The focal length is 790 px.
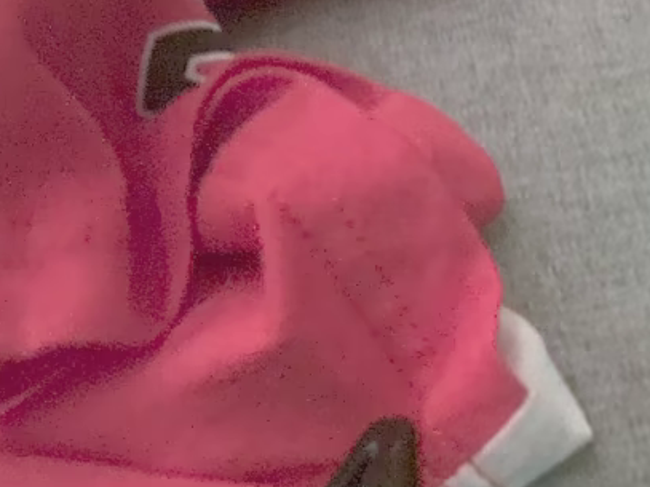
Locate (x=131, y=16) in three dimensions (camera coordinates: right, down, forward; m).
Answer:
(-0.026, -0.031, 0.131)

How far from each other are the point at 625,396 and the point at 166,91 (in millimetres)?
81

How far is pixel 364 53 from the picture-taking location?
153 millimetres

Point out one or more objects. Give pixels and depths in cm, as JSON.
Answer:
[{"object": "dark emblem", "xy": [178, 64], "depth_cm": 13.5}]

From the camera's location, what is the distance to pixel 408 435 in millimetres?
98

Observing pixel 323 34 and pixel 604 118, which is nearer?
pixel 604 118

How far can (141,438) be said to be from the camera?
0.11 meters

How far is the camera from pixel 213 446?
0.11 m

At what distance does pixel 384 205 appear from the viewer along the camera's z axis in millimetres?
104

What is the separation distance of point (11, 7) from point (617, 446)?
92mm

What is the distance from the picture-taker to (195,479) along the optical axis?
106 mm

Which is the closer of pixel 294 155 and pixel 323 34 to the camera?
pixel 294 155

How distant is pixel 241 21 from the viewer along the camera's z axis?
0.17 meters

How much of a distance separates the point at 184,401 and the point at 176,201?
0.088ft

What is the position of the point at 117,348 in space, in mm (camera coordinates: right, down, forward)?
(-24, 13, 106)

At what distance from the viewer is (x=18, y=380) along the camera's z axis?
0.11m

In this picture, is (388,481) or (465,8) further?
(465,8)

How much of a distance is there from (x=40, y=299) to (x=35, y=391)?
0.039 ft
